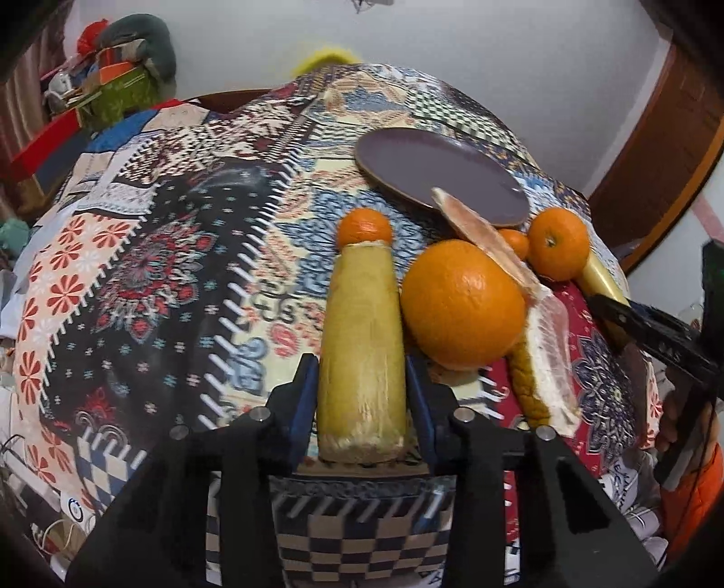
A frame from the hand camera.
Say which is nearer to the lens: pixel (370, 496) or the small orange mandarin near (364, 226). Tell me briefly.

Pixel (370, 496), it seems.

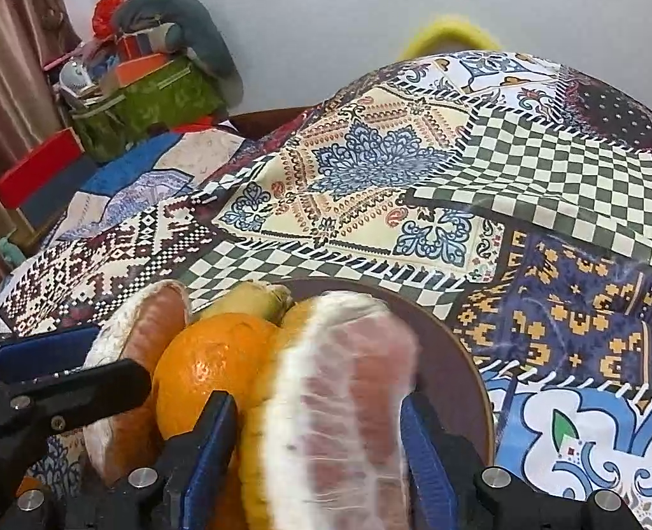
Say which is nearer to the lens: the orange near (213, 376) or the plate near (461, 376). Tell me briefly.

The orange, it seems.

